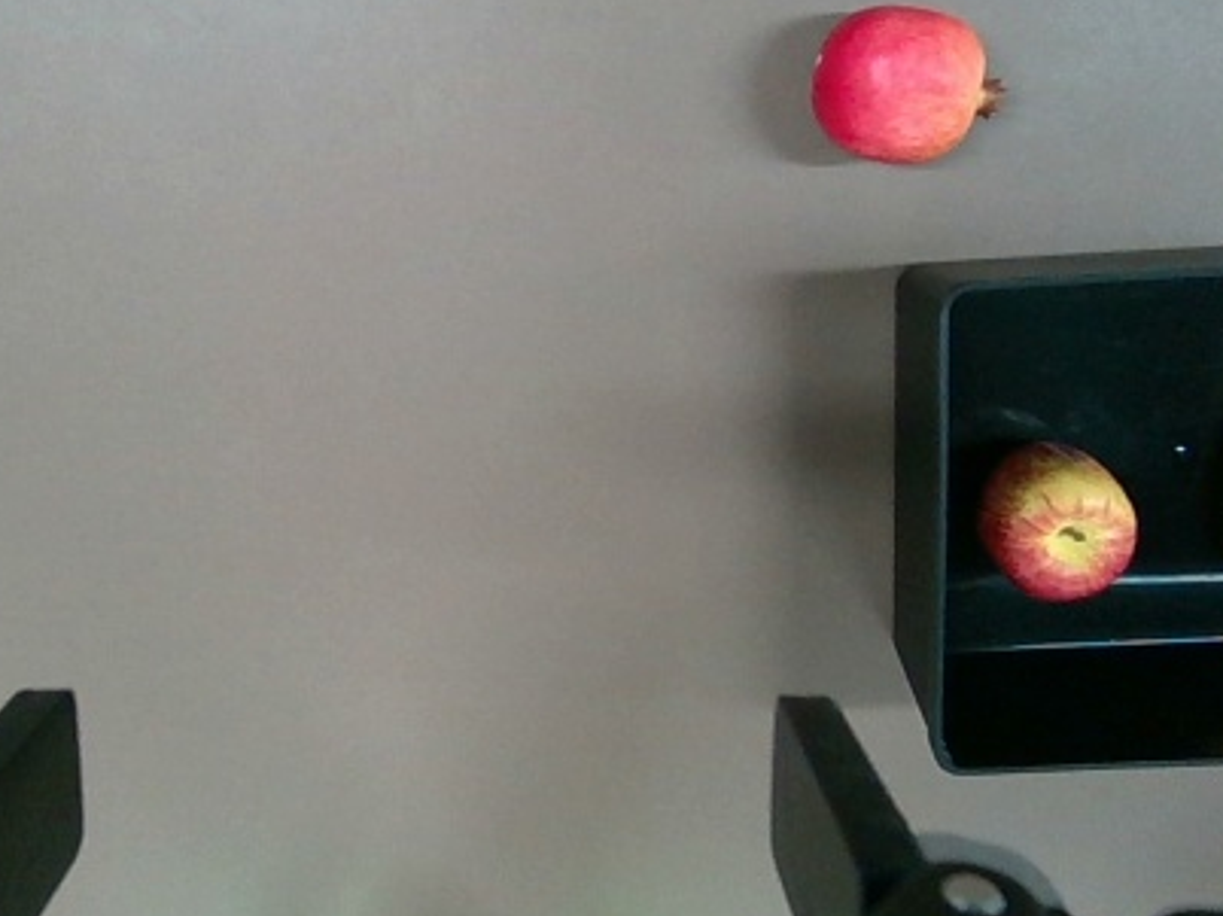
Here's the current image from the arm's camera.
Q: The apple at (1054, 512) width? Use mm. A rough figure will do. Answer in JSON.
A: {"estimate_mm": 78}
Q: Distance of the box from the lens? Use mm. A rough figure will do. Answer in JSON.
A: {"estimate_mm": 625}
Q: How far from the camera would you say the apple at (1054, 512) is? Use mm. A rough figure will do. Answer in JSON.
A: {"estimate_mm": 573}
